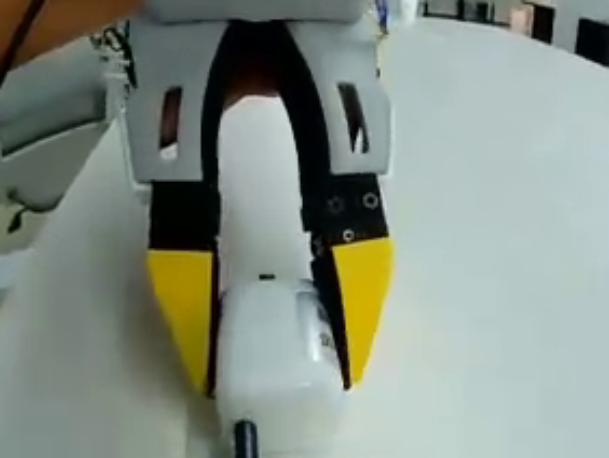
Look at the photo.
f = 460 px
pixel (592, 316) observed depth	7.6 inches
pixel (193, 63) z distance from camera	5.4 inches
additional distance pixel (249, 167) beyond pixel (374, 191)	6.7 inches
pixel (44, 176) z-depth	43.0 inches
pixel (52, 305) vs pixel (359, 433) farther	Pixel (52, 305)
